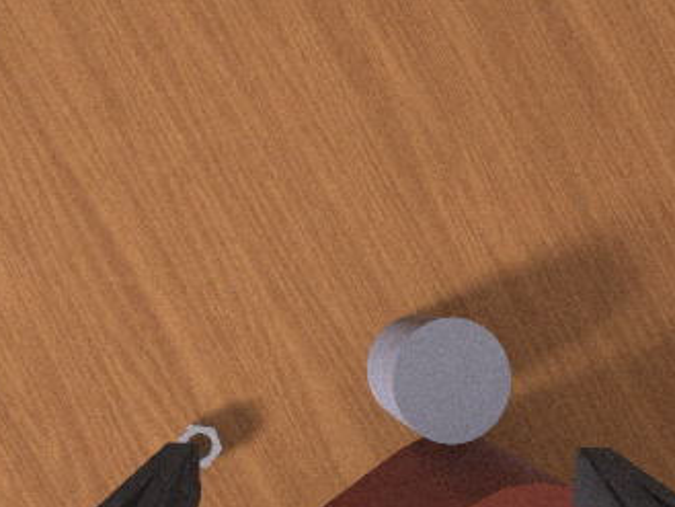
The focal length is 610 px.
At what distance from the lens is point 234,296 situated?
0.212 m

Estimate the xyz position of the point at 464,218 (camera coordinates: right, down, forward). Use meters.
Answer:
(0.048, -0.013, 0.230)

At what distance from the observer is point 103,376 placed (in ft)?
0.665

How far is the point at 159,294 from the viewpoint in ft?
0.681

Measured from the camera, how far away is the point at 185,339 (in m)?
0.208

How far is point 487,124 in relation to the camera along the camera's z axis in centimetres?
23.4

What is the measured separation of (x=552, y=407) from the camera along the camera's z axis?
0.231 m

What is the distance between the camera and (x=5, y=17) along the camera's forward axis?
0.672 ft

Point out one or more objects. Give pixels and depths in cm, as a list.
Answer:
- nut (214, 438): 20.1 cm
- cylinder (440, 376): 18.9 cm

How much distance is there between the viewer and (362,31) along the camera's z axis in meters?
0.228
